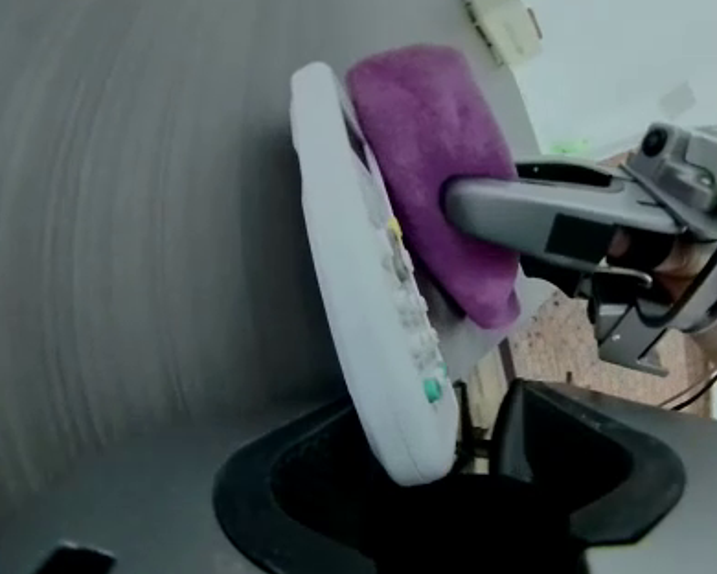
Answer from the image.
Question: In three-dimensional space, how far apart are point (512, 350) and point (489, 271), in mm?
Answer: The distance is about 2005 mm.

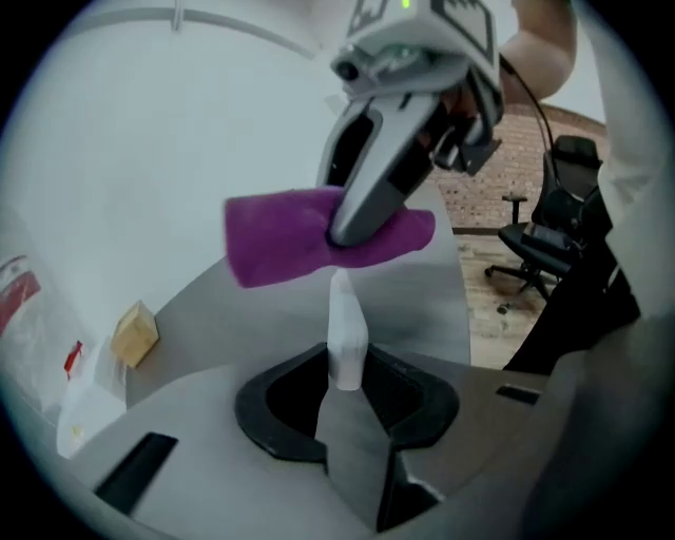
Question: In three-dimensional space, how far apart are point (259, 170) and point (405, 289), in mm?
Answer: The distance is about 887 mm.

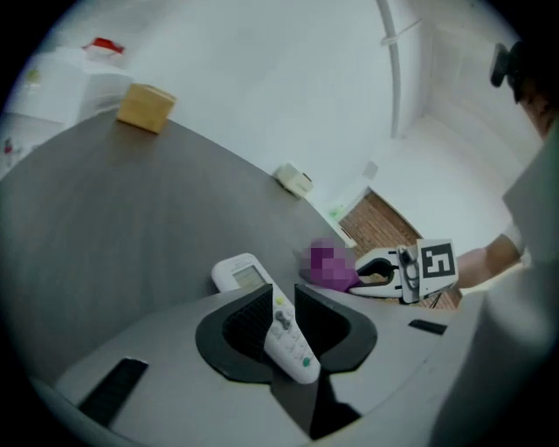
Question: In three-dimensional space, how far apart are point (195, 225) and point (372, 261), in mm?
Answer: The distance is about 293 mm.

